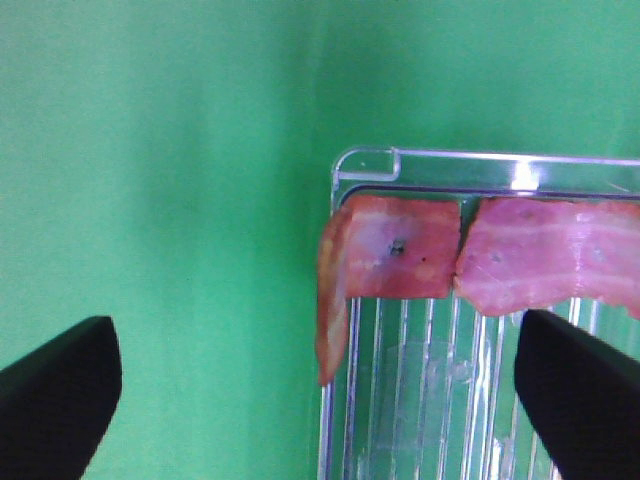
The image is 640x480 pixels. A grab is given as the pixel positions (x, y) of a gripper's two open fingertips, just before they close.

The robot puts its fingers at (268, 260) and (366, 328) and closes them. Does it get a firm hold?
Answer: Yes

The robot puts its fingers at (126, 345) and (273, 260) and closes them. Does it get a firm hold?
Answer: No

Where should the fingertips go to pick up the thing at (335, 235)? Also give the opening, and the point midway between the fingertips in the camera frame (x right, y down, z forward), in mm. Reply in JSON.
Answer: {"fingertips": [[266, 199], [395, 247]], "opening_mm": 44, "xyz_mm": [4, 2, 154]}

